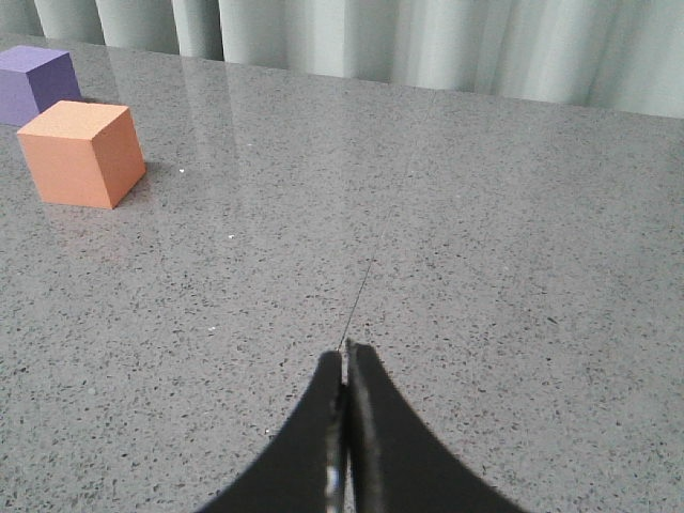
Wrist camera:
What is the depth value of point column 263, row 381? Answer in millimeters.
around 295 millimeters
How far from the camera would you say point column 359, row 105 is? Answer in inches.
around 23.3 inches
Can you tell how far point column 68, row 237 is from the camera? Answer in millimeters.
around 393 millimeters
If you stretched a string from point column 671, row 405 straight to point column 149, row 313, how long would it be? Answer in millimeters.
around 308 millimeters
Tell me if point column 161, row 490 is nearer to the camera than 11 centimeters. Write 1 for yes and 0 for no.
0
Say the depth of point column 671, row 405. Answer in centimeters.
around 28.9 centimeters
